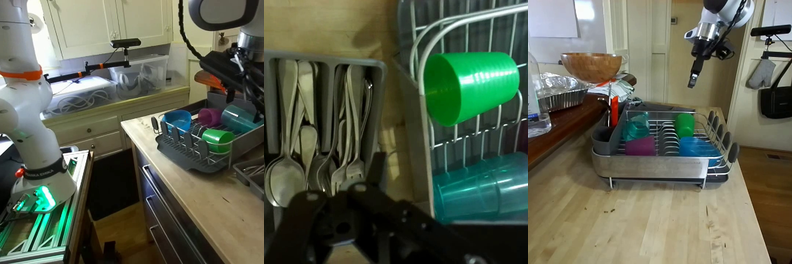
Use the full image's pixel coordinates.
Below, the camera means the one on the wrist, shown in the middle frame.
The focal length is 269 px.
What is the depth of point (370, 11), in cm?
30.1
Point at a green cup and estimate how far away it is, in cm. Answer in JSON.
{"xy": [472, 86], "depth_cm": 25.1}
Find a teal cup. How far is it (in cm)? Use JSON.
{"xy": [487, 188], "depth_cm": 38.4}
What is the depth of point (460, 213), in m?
0.38
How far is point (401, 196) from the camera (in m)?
0.48
